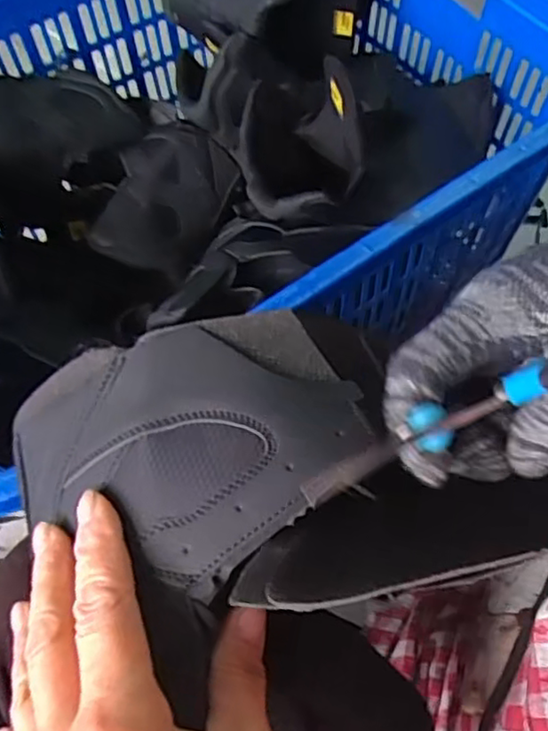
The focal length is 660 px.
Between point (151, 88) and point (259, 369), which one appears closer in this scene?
point (259, 369)

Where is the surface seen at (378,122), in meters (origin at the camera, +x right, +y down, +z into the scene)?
(0.117, -0.266, 0.746)

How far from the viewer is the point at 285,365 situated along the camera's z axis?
27.5cm

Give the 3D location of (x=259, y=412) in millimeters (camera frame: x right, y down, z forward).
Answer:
(-5, 19, 258)

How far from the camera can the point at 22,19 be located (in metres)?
0.837

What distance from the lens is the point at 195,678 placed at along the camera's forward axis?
0.761 ft

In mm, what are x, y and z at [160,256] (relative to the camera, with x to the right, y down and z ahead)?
(-136, -129, 822)

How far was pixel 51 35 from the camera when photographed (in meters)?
0.874

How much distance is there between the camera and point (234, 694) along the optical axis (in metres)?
0.224

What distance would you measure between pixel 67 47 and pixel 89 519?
2.668 feet

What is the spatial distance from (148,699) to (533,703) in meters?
0.148

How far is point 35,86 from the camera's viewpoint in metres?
0.836

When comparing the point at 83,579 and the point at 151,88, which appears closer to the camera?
the point at 83,579

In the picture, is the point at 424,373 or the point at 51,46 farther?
the point at 51,46

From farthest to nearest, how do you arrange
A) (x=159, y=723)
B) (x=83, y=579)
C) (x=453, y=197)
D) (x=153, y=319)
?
(x=153, y=319) → (x=453, y=197) → (x=83, y=579) → (x=159, y=723)

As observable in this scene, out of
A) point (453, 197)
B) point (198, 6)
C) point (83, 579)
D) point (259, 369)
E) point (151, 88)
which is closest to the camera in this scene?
point (83, 579)

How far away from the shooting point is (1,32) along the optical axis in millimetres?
833

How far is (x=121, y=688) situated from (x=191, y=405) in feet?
0.343

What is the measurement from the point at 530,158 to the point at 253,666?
0.566m

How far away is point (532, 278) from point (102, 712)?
0.217 meters

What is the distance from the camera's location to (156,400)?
267 millimetres

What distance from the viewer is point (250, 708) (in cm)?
22.2

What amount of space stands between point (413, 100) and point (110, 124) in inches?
14.43
